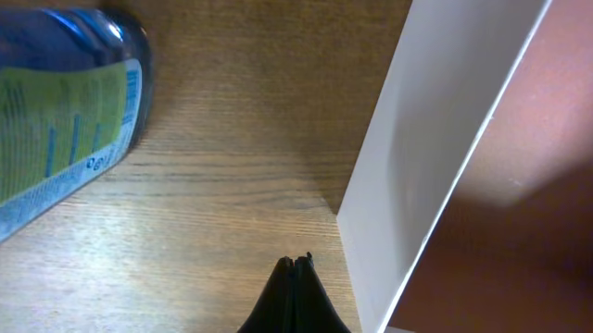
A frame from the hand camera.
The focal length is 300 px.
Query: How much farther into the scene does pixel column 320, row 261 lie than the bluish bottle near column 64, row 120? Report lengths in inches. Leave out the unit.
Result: 4.2
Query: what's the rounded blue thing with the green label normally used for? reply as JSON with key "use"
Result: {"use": "holding liquid"}
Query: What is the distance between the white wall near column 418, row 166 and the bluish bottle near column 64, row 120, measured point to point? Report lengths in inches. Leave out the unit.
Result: 4.8
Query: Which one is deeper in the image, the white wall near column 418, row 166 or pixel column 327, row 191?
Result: pixel column 327, row 191
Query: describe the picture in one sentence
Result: A dark pointed gripper tip is over a wood-grain surface, with part of a blue bottle with a green and white label on the left and an upright white panel beside a reddish-brown area on the right.
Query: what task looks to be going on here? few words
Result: unclear, maybe tabletop pick and place
